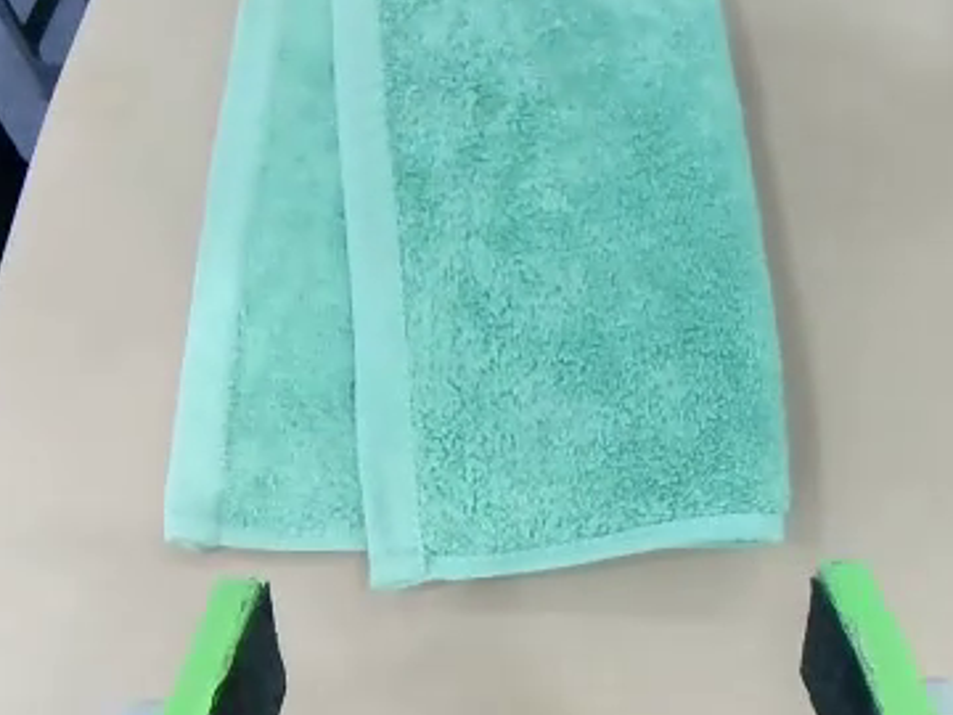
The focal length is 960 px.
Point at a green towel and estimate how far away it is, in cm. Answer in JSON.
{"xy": [483, 353], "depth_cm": 31.1}
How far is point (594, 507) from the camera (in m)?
0.292
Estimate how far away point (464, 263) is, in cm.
32.2
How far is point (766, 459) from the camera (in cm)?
28.8
